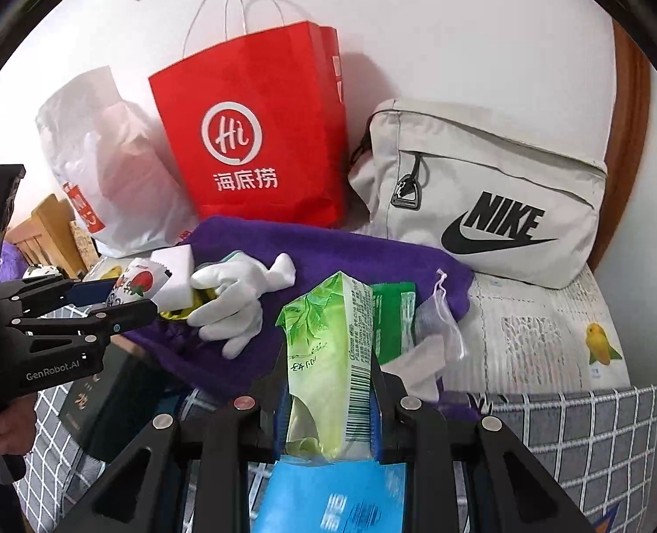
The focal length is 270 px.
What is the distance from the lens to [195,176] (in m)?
0.339

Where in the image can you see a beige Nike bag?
(489,195)

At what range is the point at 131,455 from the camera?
4.3cm

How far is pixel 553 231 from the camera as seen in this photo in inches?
8.86

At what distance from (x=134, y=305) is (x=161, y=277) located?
32mm

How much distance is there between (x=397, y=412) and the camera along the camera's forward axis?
0.235 ft

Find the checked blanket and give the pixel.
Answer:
(586, 441)

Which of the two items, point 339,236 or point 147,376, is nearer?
point 147,376

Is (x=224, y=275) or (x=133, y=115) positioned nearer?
(x=224, y=275)

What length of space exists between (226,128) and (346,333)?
29.4cm

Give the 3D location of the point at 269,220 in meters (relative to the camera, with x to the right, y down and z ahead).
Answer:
(-0.081, -0.064, 0.362)

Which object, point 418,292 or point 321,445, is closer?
point 321,445

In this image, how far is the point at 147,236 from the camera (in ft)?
1.172

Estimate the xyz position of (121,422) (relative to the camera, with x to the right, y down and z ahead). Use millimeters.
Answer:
(-184, 134, 155)

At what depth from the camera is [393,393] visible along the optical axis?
0.270 ft

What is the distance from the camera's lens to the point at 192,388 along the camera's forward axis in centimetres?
21.6

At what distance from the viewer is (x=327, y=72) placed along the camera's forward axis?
246 millimetres

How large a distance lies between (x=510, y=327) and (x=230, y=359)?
0.286 meters

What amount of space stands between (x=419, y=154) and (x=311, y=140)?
11.7 cm
